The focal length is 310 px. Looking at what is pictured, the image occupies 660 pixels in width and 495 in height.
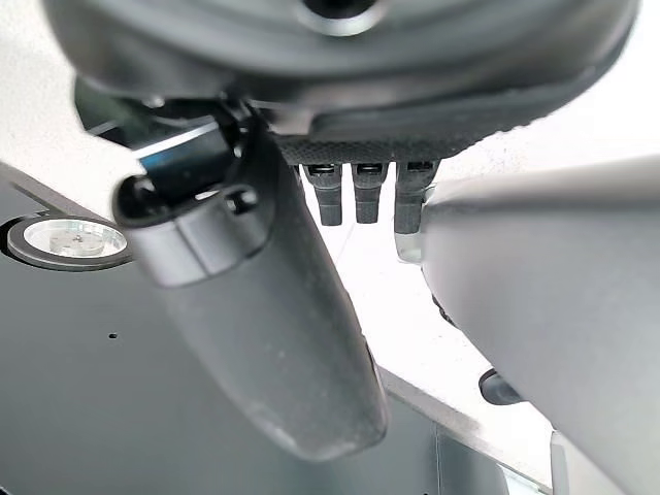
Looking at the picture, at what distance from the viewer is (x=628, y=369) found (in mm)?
90

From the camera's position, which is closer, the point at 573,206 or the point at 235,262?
the point at 235,262

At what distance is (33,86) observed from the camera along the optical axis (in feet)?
1.99

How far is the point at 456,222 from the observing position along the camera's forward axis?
152 mm

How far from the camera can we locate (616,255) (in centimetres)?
8.8

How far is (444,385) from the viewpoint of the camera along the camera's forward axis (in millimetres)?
535

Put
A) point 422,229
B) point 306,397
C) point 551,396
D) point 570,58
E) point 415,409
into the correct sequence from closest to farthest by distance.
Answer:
point 570,58 < point 306,397 < point 551,396 < point 422,229 < point 415,409

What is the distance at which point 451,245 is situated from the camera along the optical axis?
6.21 inches

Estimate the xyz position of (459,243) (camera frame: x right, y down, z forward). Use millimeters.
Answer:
(64, -5, 151)

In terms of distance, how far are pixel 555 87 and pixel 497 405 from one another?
0.60 metres

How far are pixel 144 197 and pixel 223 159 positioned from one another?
0.052 feet

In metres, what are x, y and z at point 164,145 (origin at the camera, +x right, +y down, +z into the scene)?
(-0.028, -0.018, 0.053)

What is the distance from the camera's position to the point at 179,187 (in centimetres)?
5.6

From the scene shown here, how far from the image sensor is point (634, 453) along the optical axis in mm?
89

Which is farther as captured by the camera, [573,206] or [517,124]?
[573,206]

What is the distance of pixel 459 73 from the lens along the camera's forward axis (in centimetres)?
4.7

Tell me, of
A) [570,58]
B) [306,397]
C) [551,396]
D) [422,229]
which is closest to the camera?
[570,58]

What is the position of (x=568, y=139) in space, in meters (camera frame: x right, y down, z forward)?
(0.322, -0.154, 0.416)

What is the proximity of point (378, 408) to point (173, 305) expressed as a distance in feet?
0.25

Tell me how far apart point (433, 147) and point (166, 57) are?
5.9cm

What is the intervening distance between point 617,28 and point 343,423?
0.343ft

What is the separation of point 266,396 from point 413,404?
0.56m

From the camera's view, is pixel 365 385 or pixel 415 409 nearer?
pixel 365 385
